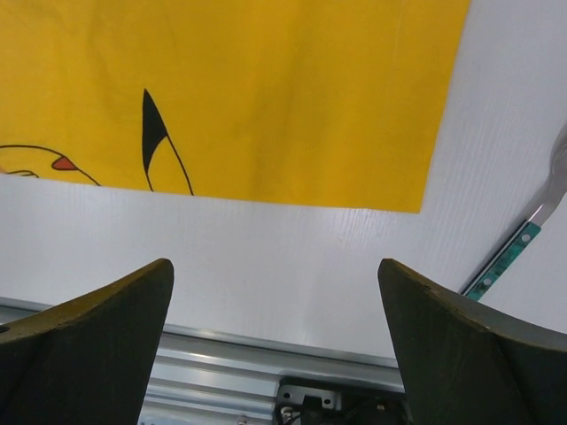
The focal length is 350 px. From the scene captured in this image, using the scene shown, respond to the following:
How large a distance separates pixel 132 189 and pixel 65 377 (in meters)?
0.23

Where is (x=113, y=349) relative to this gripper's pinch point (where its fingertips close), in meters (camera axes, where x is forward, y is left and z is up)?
(-0.054, 0.043, -0.017)

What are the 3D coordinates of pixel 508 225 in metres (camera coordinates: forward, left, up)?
(0.278, -0.182, -0.008)

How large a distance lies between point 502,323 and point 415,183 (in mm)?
201

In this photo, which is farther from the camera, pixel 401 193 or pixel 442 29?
pixel 401 193

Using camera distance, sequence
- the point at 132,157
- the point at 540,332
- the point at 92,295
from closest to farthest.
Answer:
the point at 540,332 < the point at 92,295 < the point at 132,157

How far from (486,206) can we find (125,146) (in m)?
0.29

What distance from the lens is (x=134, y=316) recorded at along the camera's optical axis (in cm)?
10.8

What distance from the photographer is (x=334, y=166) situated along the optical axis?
265 millimetres

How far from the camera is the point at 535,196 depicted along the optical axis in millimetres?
268

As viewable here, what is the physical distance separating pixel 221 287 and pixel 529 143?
0.891 ft

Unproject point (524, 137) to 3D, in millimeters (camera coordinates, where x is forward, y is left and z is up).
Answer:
(253, -178, 57)

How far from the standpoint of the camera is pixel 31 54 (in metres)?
0.24

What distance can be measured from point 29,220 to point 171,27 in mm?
202

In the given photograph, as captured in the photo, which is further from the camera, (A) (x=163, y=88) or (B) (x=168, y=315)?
(B) (x=168, y=315)

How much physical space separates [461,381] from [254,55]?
22.6cm

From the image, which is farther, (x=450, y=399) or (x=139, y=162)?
(x=139, y=162)

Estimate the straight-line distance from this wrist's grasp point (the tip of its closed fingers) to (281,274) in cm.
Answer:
15.7

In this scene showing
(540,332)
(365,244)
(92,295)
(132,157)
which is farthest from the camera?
(365,244)

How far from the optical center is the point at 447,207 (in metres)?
0.28

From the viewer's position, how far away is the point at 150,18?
23.2 centimetres

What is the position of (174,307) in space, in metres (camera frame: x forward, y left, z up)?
(0.321, 0.101, -0.086)

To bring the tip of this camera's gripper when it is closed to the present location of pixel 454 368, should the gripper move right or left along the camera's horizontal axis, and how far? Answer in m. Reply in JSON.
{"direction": "right", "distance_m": 0.046}

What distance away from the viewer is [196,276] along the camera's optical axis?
1.008 ft

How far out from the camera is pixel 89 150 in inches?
10.55

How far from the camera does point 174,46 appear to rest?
239 mm

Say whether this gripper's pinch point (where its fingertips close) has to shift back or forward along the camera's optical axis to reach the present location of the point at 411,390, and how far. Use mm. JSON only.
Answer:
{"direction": "back", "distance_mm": 36}
